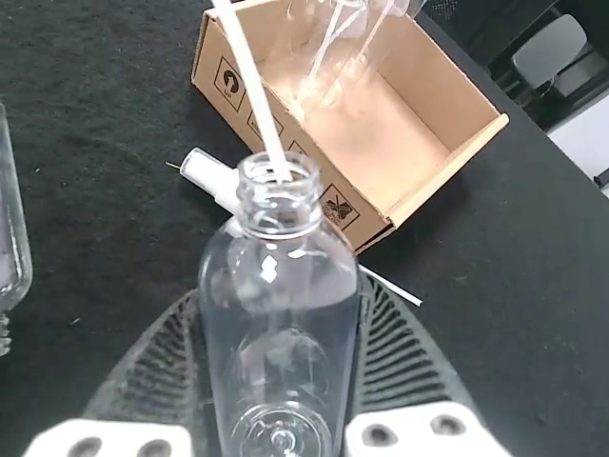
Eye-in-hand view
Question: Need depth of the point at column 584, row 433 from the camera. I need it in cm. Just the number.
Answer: 27.3

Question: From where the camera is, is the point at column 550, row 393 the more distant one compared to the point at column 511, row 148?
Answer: no

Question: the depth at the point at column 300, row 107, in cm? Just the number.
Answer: 29.1

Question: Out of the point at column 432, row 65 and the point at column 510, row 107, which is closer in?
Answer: point at column 432, row 65

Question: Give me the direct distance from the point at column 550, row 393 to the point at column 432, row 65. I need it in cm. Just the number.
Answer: 23.4

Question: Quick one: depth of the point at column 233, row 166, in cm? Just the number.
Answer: 25.5

